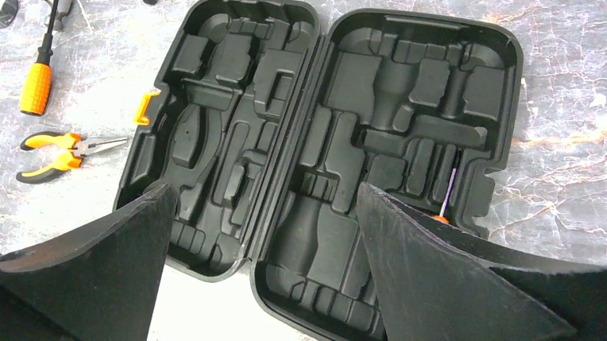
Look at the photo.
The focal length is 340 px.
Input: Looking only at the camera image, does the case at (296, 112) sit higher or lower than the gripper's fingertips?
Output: higher
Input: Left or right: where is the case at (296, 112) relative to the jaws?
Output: right
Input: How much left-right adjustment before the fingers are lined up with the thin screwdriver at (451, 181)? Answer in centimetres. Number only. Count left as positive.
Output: -12.9
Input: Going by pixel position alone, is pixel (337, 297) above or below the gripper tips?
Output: below
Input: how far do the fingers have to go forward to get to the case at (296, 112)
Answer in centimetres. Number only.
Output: 12.4
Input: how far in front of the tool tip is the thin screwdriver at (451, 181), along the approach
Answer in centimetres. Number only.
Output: 5.4
